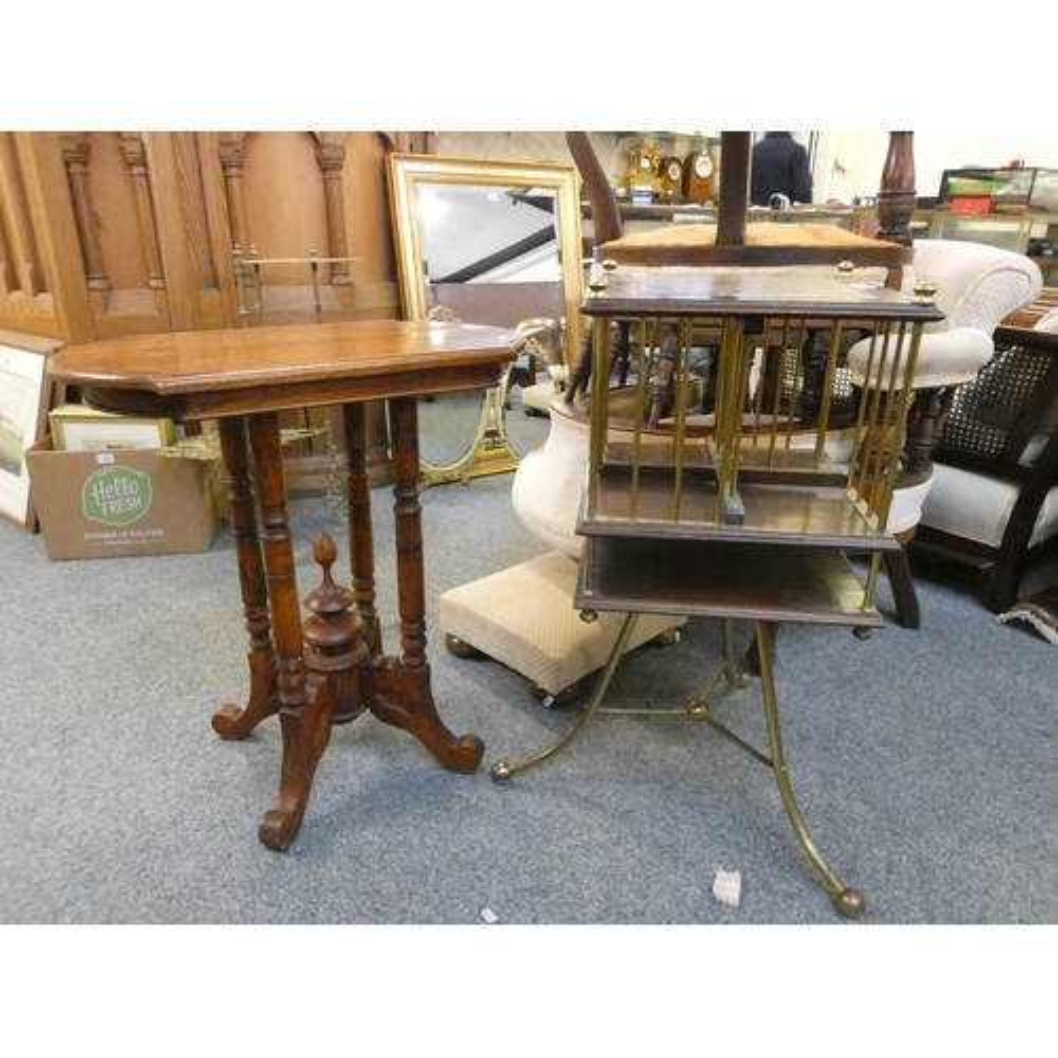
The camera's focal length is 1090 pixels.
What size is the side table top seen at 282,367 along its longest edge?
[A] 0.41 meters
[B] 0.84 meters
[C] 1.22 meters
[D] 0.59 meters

D

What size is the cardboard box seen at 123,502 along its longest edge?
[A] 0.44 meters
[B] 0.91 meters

A

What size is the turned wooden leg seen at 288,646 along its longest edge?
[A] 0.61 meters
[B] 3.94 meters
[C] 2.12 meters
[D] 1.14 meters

A

